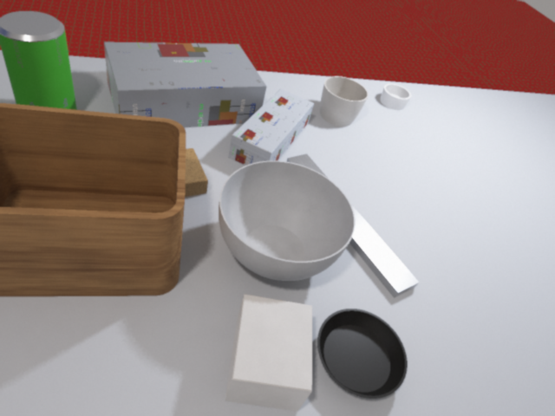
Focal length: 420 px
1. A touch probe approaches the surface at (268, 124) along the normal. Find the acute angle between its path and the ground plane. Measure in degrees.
Approx. 90 degrees.
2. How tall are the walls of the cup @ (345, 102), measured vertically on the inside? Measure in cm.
Approx. 4.8cm.
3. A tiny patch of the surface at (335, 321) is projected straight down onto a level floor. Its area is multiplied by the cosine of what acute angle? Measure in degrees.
Approx. 59 degrees.
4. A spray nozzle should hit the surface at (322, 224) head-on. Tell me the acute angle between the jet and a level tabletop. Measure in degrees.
Approx. 34 degrees.
